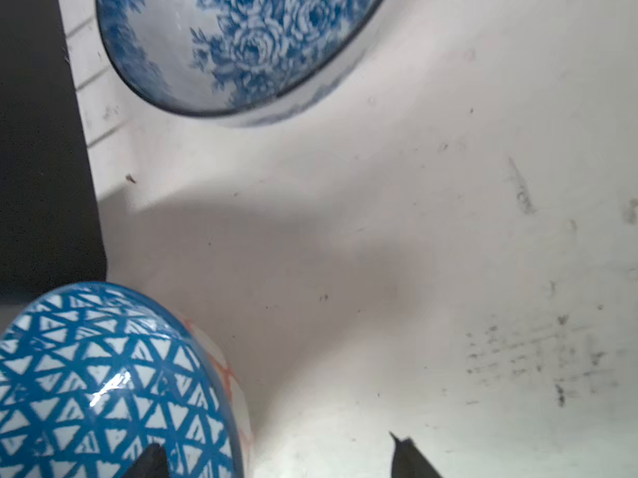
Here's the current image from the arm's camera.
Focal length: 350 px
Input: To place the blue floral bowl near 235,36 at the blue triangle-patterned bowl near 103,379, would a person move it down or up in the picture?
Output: down
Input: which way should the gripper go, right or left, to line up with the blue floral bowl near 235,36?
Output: left
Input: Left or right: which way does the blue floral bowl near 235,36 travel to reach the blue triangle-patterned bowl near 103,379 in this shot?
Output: left
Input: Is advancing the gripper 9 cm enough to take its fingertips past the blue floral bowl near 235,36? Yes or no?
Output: no
